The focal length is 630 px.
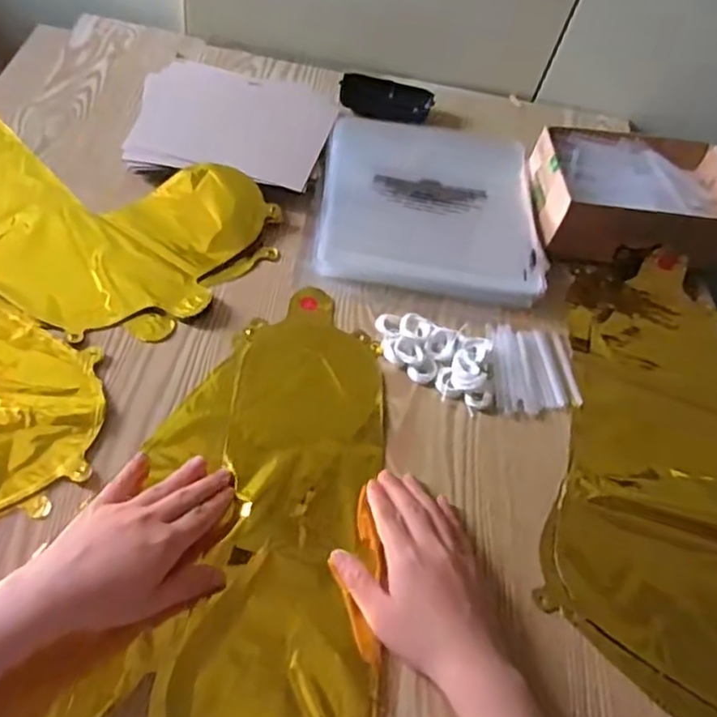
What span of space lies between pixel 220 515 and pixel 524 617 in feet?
0.729

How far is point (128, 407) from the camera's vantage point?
0.495 meters

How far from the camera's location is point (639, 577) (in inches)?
19.58

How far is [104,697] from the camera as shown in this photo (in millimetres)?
379

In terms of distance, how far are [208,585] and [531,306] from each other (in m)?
0.389

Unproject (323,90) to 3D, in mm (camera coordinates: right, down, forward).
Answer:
(-47, -331, 781)

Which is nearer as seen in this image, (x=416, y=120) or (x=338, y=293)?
(x=338, y=293)

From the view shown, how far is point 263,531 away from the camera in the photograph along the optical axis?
45.2 cm

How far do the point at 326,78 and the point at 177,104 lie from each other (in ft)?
0.685

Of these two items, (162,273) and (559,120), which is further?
(559,120)

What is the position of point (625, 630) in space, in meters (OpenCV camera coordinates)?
(0.180, 0.187, 0.469)

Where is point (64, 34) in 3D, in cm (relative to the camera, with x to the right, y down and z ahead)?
(-38.2, -42.1, 77.2)

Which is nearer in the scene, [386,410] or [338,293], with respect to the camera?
[386,410]

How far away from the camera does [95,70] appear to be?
0.752 meters

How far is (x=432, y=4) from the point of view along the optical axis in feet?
2.727

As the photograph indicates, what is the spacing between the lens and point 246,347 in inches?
21.64

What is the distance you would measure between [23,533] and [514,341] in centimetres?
44.0

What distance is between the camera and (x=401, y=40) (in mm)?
869

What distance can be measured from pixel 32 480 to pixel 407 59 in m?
0.733

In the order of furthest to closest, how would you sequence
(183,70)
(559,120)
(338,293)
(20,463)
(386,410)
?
(559,120), (183,70), (338,293), (386,410), (20,463)

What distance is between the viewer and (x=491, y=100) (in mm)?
850

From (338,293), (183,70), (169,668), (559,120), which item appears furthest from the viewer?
(559,120)

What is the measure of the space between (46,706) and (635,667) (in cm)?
38.7
